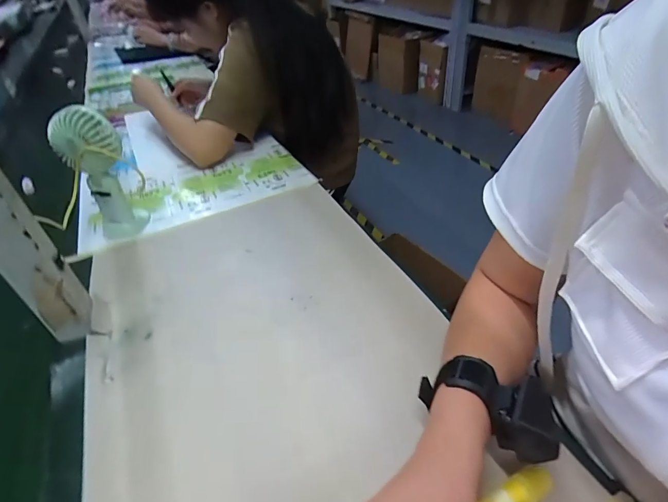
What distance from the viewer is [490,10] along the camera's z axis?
2.341 meters

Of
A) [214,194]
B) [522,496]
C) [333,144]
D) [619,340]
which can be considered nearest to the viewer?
[619,340]

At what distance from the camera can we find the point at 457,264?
1.954m

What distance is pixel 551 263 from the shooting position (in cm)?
26.6

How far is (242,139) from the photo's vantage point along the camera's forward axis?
79.5 cm

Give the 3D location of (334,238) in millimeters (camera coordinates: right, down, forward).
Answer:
(1, -18, 565)

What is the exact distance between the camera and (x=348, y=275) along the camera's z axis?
0.496m

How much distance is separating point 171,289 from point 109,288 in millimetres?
73

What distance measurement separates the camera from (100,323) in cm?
44.4

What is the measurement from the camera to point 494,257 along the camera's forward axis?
0.389 metres

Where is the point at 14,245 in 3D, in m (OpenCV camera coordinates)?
(-0.293, -0.005, 0.355)

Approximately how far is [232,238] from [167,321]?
6.35 inches

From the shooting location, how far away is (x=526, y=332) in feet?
1.158

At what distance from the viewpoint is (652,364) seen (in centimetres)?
21.0

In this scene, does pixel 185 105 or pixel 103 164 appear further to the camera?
pixel 185 105

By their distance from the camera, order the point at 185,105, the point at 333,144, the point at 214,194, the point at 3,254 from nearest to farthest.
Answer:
the point at 3,254 → the point at 214,194 → the point at 333,144 → the point at 185,105

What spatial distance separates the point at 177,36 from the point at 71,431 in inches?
63.09

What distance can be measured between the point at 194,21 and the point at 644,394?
0.912 m

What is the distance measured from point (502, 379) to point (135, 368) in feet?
1.207

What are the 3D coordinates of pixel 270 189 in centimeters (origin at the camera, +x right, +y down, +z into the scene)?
(-11.3, -10.8, 68.6)

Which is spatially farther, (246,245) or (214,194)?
(214,194)

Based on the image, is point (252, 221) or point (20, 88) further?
point (20, 88)

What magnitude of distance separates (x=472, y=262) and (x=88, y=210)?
1702 mm
